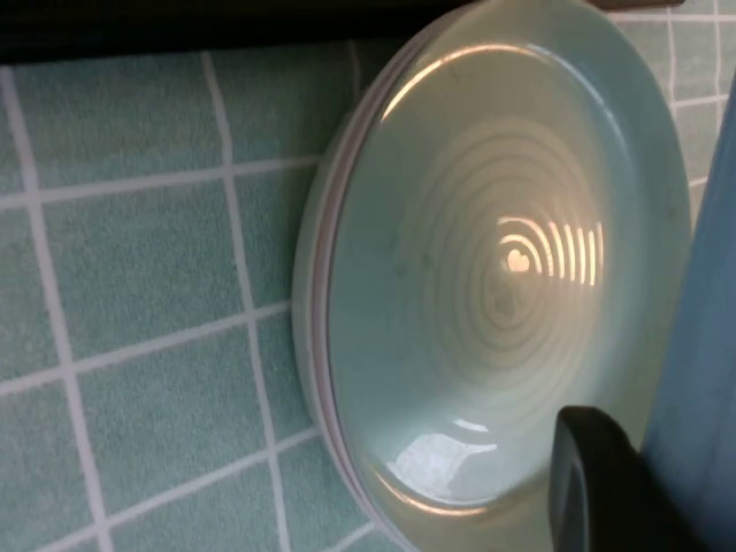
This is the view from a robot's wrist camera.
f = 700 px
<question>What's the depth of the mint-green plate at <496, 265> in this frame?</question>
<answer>28.3 cm.</answer>
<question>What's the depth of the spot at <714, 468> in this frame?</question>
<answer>9.9 cm.</answer>
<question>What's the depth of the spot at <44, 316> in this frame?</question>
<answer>18.3 cm.</answer>
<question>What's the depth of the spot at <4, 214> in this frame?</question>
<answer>17.4 cm.</answer>
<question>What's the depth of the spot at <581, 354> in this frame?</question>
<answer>32.5 cm.</answer>
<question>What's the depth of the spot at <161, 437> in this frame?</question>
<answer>20.7 cm.</answer>
